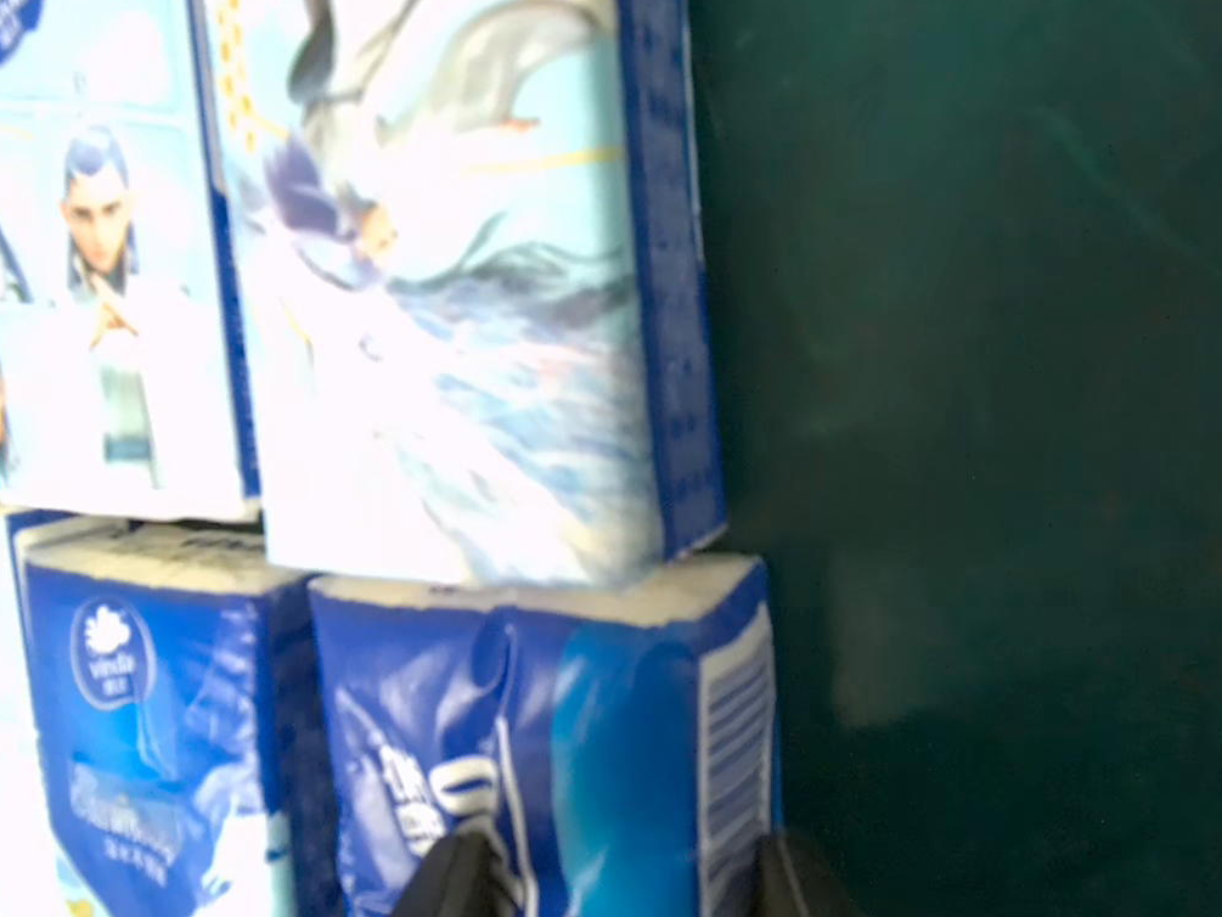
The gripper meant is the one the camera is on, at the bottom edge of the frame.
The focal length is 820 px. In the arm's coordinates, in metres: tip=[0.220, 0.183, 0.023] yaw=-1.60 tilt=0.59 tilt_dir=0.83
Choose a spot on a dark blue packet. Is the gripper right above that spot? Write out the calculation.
Dark blue packet: at (621, 786)
Spot straight below the gripper: (591, 900)
Error right in the image ≈ 0.009 m
Error up in the image ≈ 0.021 m
Image right, in the arm's axes = (cos(yaw), sin(yaw)) = (cos(-1.60), sin(-1.60)) = (-0.029, -1.000)
Image up, in the arm's axes = (-sin(yaw), cos(yaw)) = (1.000, -0.029)
Move = error right × image right + error up × image up = 0.009 × (-0.029, -1.000) + 0.021 × (1.000, -0.029) = (0.021, -0.010) m
Goal = tip + move = (0.220, 0.183) + (0.021, -0.010) = (0.241, 0.173) m
Length of the move = √(0.021² + (-0.010)²) = 0.023 m
Lined up (within 0.02 m)? 0.023 ≥ 0.02, so no
